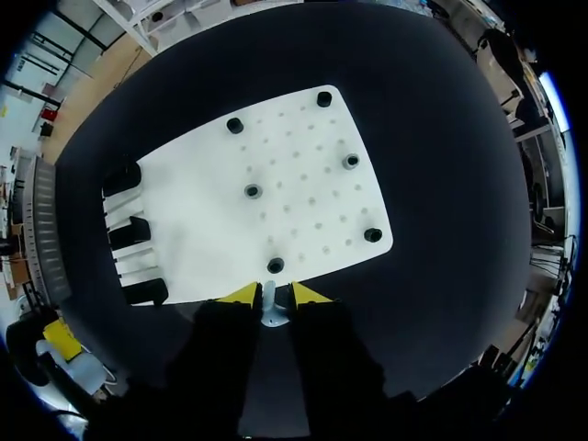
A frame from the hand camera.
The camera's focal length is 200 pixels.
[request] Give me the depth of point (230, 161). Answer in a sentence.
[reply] The camera is 157 mm from point (230, 161).
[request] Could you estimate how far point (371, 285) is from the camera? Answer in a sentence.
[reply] The camera is 154 mm from point (371, 285).
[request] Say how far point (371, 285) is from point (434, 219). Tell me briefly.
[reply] Around 91 mm.
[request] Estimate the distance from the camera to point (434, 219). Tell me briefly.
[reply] Depth: 149 mm.
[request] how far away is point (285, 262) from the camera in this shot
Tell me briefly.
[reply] About 154 mm.
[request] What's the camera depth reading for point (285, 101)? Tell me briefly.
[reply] Estimated at 152 mm.
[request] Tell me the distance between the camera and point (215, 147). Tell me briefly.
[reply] Approximately 157 mm.
